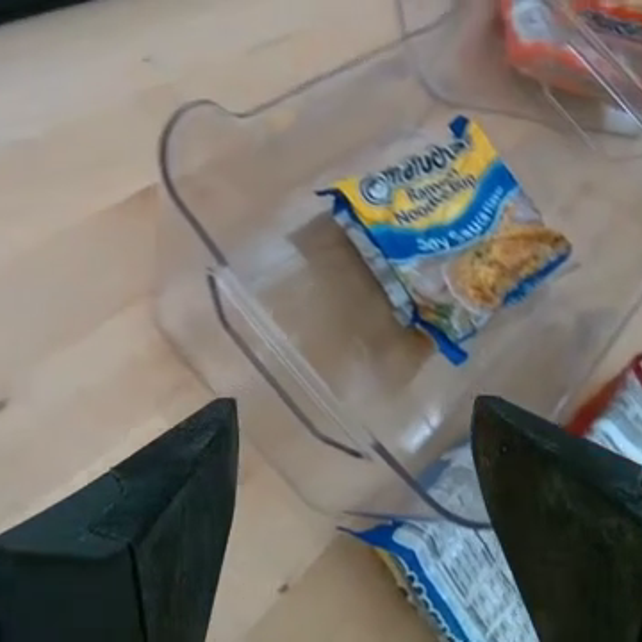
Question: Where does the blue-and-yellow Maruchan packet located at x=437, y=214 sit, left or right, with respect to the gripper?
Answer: Right.

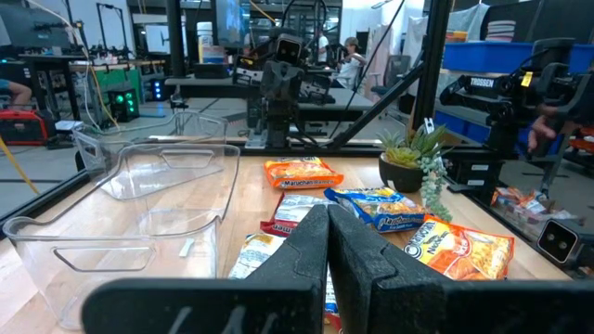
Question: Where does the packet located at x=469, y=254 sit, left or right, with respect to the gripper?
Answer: Right.

